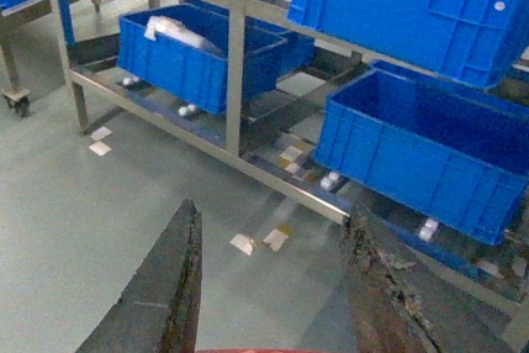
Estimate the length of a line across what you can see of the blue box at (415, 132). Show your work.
True size ≈ 42.6 cm
Edge pixels: (333, 93), (527, 186)
Apparent size = √((527 − 333)² + (186 − 93)²) = 215 px
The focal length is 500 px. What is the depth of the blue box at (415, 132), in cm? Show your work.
Distance = focal length × true size ÷ apparent size = 500 × 42.6 ÷ 215 = 99.1 cm
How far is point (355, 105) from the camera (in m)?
1.258
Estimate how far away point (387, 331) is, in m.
0.067
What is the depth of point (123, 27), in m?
1.473
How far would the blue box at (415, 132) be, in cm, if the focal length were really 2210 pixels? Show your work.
Distance = focal length × true size ÷ apparent size = 2210 × 42.6 ÷ 215 = 437.9 cm
